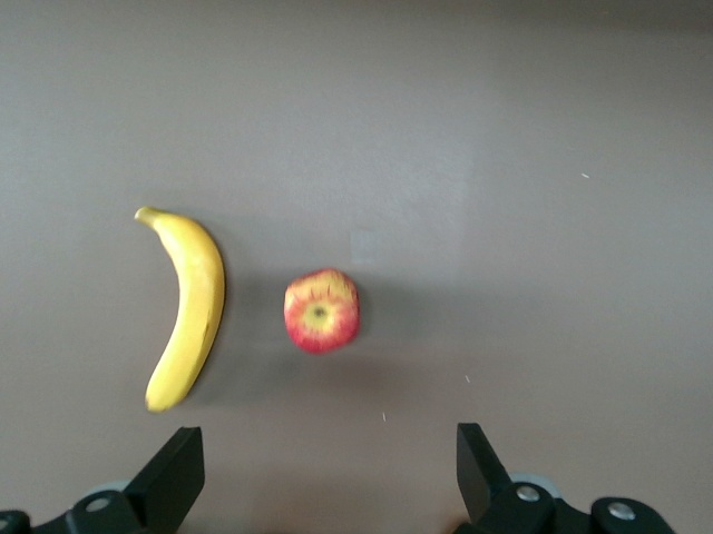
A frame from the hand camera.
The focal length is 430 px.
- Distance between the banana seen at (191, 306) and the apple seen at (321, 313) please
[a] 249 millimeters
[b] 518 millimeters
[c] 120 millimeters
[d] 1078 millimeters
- c
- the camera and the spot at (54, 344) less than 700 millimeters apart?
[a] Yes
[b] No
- a
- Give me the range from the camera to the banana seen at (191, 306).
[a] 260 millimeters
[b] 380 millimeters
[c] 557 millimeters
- b
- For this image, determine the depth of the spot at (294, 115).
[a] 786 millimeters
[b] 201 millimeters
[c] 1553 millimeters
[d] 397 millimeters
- d
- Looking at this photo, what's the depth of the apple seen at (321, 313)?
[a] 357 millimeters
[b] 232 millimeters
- a
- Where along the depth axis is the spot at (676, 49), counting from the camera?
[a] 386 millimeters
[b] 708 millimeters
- a
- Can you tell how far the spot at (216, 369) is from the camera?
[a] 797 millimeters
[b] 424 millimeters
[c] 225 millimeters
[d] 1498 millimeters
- b
